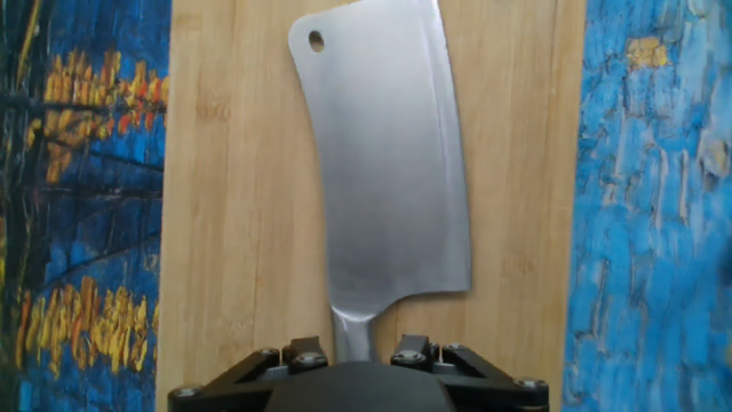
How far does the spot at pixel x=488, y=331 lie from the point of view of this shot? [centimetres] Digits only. 29.5
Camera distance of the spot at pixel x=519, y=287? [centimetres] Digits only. 29.3
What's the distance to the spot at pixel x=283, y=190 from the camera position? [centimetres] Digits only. 29.6
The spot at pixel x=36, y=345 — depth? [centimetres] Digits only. 32.2
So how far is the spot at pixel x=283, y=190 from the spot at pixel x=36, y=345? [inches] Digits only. 7.3
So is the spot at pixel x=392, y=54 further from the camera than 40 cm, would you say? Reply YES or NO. NO
